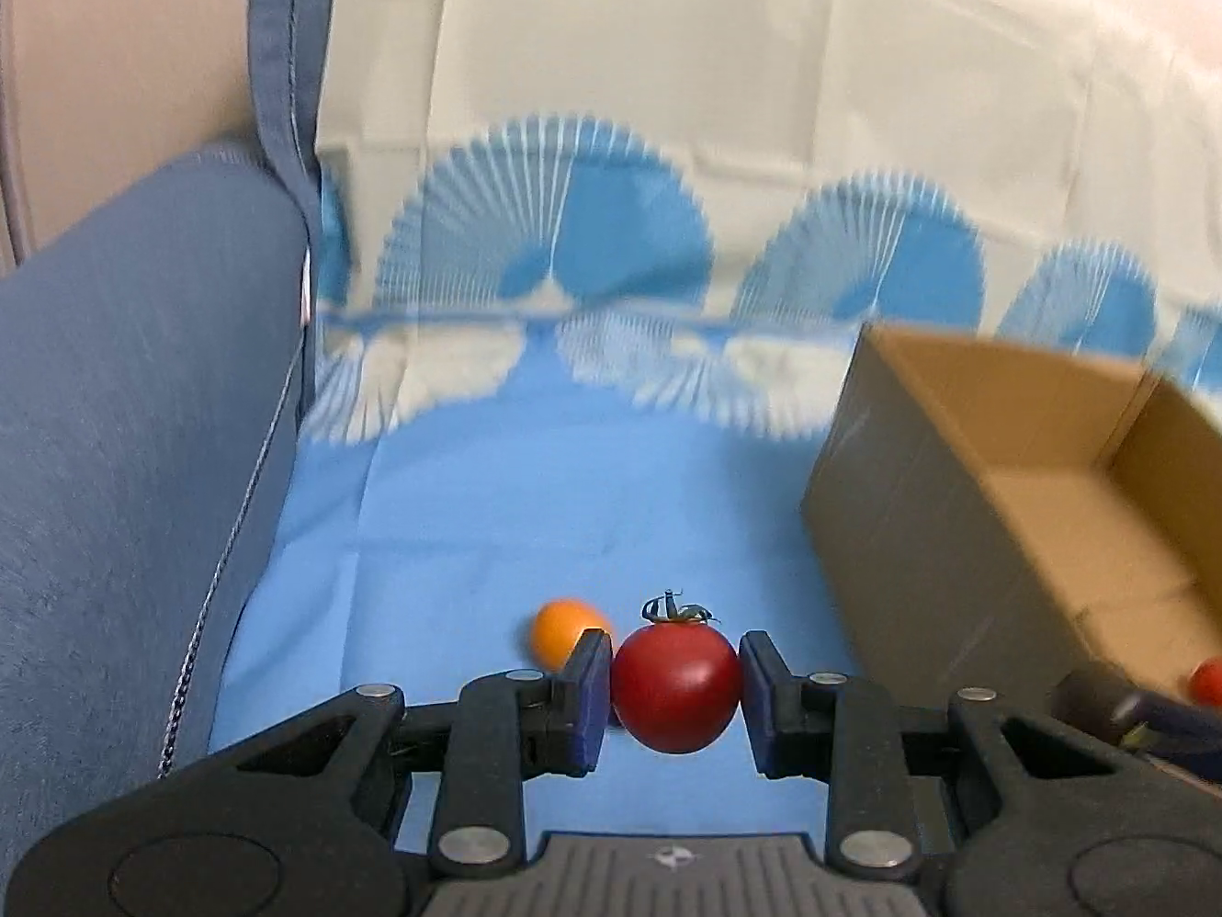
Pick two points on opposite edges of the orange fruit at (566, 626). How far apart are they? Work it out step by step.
True size ≈ 3.7 cm
Opposite edges: (530, 651), (594, 608)
Size in pixels = √((594 - 530)² + (651 - 608)²) = 77 px
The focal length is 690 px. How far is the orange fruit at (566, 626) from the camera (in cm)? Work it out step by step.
Depth = focal length · true size / size in pixels = 690 · 3.7 / 77 = 33.2 cm
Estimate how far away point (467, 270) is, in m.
0.504
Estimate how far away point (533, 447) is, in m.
0.441
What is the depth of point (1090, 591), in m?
0.377
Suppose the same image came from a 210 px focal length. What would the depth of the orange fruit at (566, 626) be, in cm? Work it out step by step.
Depth = focal length · true size / size in pixels = 210 · 3.7 / 77 = 10.1 cm
